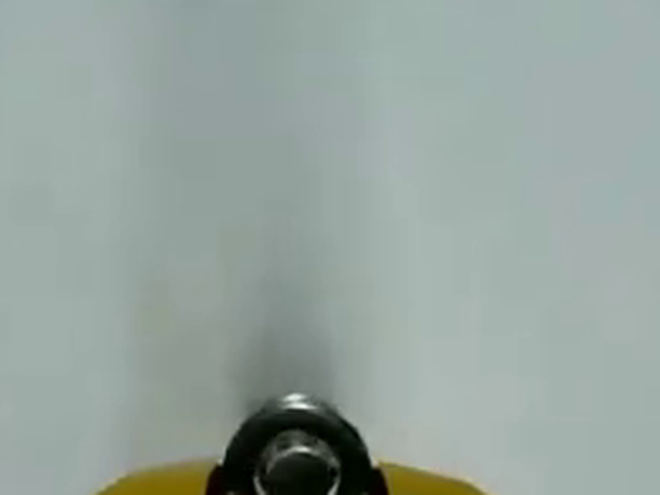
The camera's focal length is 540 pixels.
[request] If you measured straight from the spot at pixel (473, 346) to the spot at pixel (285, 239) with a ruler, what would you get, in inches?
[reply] 3.2 in.
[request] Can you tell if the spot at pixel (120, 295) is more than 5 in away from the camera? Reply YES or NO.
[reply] YES.
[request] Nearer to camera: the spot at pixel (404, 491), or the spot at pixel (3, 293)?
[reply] The spot at pixel (404, 491).
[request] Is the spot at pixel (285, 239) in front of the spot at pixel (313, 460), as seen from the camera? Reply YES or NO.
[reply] NO.
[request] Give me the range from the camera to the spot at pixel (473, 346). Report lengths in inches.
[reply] 7.7 in.
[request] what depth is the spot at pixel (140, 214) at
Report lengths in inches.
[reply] 7.8 in.
